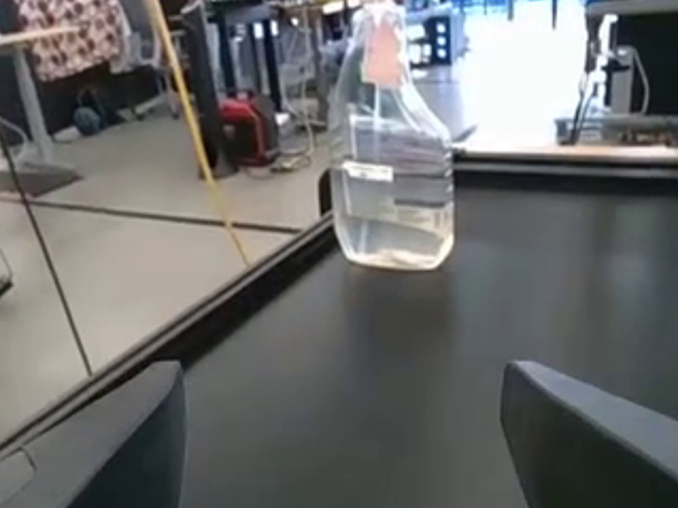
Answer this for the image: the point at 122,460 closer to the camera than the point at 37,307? yes
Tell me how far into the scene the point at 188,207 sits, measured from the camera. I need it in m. 3.63
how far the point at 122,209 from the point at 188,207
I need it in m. 0.39
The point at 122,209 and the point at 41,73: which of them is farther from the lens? point at 41,73
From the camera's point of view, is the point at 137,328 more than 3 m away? no
